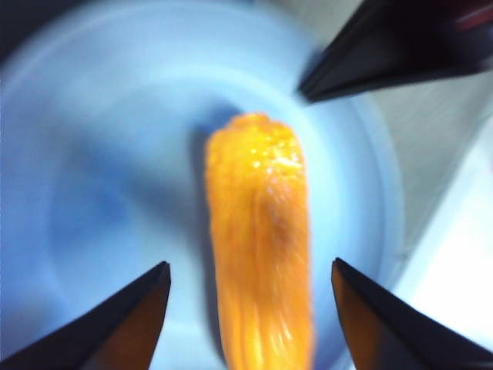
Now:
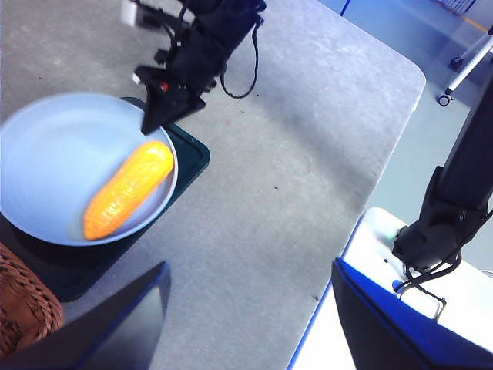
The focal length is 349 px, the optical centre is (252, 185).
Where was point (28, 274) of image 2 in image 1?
out of view
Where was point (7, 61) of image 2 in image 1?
out of view
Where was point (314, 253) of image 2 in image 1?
[406, 185]
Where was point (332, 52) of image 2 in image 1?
out of view
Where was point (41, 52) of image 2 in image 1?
out of view
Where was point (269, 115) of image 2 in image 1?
out of view
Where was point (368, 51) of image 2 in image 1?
out of view
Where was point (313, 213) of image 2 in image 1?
[411, 119]
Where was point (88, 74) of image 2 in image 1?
out of view
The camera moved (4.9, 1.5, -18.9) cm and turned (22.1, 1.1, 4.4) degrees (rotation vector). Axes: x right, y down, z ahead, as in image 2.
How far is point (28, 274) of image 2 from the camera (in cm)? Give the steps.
In image 1: out of view, so can't triangulate
Depth by eye: about 31.7 cm
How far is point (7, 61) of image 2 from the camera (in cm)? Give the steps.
In image 1: out of view, so can't triangulate
Depth by eye: about 50.7 cm
